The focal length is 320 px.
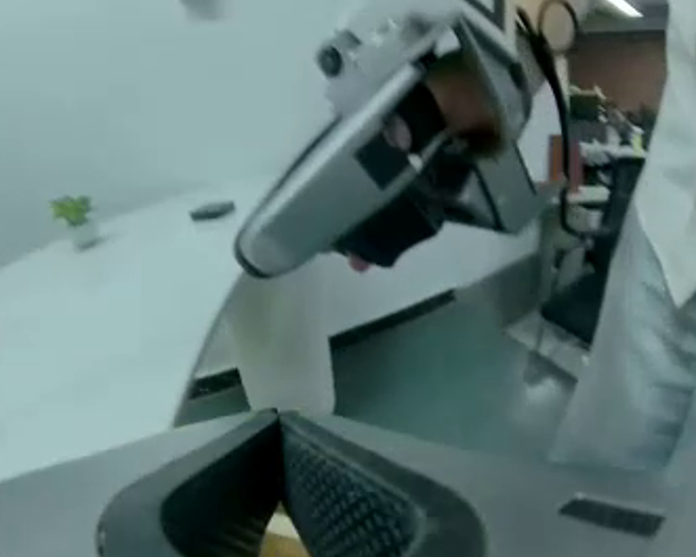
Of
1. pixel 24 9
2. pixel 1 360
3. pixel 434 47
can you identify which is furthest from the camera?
pixel 24 9

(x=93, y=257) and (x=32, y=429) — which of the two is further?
(x=93, y=257)

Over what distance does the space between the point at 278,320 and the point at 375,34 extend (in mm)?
680

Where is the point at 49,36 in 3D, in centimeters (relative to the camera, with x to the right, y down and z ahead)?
(-75.7, -65.0, 45.7)

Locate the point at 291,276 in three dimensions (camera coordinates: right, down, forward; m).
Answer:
(-0.127, -0.004, 0.711)

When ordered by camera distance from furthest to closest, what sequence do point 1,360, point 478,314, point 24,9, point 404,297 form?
1. point 478,314
2. point 404,297
3. point 24,9
4. point 1,360

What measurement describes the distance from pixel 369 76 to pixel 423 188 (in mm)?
65

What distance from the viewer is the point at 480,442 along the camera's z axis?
962 mm

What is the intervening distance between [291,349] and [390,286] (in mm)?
586

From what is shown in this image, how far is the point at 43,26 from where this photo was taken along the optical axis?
0.43 m

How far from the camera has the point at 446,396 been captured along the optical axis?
44.80 inches

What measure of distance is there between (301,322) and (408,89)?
2.318 feet

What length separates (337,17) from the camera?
864 millimetres

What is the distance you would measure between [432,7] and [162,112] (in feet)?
2.92

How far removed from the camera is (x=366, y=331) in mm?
1378

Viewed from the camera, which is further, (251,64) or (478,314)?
(478,314)

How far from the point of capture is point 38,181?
1.947ft

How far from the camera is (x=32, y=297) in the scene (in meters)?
0.29

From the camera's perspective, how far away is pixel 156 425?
151 millimetres

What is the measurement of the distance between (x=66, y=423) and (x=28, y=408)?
0.148 ft

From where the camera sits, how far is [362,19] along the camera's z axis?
0.452 ft

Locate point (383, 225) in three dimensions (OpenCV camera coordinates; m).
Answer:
(0.020, -0.029, 0.175)

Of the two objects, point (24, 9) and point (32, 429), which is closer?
point (32, 429)
